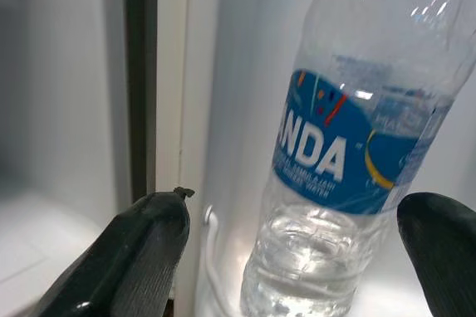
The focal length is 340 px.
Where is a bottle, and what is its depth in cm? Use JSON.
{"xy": [385, 95], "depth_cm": 11.6}
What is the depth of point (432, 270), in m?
0.085
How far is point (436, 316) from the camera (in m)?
0.082
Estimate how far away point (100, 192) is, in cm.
24.1
